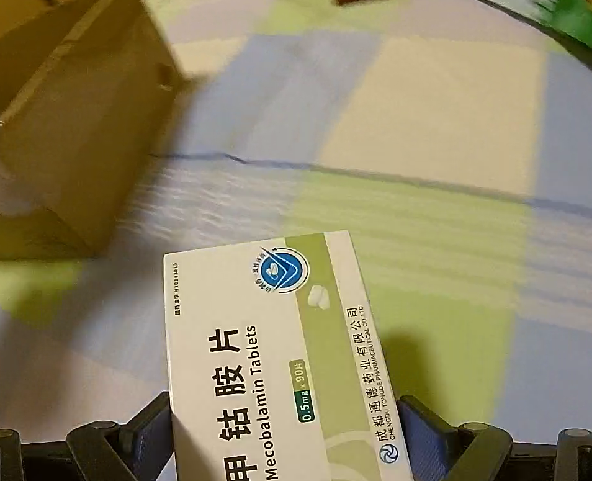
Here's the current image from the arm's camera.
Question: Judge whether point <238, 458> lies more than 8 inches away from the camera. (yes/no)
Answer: no

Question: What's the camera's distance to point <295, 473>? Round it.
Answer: 4 inches

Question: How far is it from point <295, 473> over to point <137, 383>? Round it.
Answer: 7 inches

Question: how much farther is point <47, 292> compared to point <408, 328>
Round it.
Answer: 4 inches

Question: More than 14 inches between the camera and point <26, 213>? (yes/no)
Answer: no

